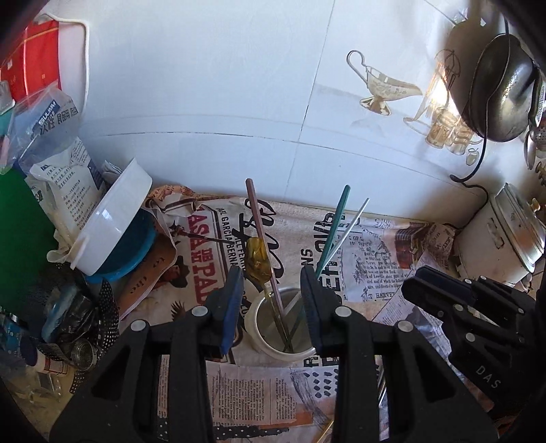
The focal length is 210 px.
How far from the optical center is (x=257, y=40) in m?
0.183

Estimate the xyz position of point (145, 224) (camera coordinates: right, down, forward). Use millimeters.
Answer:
(-199, 7, 283)

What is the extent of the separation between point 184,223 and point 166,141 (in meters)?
0.159

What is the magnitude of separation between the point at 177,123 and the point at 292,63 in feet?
0.600

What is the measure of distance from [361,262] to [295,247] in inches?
5.54

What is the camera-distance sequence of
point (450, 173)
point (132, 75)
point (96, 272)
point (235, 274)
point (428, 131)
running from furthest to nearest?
1. point (450, 173)
2. point (428, 131)
3. point (96, 272)
4. point (132, 75)
5. point (235, 274)

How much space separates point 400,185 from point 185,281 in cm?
43.0

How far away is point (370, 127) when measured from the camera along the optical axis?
274mm

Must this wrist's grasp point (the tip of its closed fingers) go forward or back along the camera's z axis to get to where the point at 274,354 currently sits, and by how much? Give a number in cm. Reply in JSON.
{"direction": "forward", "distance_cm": 5.5}

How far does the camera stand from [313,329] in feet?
0.264

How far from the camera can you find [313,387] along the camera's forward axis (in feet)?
0.752

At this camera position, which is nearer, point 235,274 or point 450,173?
point 235,274

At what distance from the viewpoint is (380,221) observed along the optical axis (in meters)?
0.394

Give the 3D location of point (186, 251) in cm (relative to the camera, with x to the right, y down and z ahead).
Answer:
(-15.2, 5.6, 34.2)

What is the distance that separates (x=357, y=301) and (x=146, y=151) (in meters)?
0.448

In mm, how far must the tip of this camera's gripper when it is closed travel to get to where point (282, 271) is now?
227

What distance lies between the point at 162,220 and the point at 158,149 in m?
0.120

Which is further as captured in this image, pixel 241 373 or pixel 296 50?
pixel 241 373

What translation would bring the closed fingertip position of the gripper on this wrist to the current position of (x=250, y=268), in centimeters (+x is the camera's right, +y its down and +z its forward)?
(-2.3, 1.4, 7.5)

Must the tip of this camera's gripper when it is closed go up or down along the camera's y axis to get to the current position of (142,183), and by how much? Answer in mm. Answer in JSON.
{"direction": "up", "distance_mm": 83}

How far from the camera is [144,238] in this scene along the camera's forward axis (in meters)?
0.278

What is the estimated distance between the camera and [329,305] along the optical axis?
8.6 cm

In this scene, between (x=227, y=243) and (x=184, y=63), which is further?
(x=227, y=243)

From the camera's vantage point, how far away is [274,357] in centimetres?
18.6

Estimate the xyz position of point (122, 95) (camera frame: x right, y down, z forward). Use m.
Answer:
(-0.226, -0.187, 0.211)

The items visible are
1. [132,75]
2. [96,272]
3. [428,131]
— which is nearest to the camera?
[132,75]

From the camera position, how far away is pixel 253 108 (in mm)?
258
